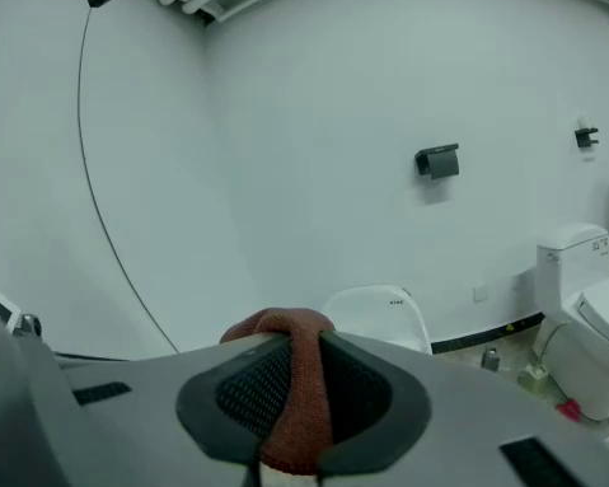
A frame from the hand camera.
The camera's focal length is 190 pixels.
Input: Work out how far the spot at pixel (308, 251) is from the camera's viewpoint. [inches] Leave out the unit.
Output: 40.5
Input: i need the depth for the spot at pixel (304, 301)
[inches] Leave out the unit.
Output: 43.6
Input: What is the depth value of the spot at pixel (239, 206)? [inches] Leave out the unit.
Output: 43.3
Input: Tell me if the spot at pixel (392, 256) is nearer to the camera than 25 inches. (yes/no)
Output: No.
Input: What's the range from the camera to the spot at pixel (382, 197)? [inches] Leave out the unit.
Output: 33.5
Input: The spot at pixel (308, 251) is how far from the spot at pixel (239, 206)? [inches] Leave out the unit.
Output: 19.2
Input: Estimate how far from the lens the spot at pixel (235, 266) is. [inches] Leave out the unit.
Output: 42.0
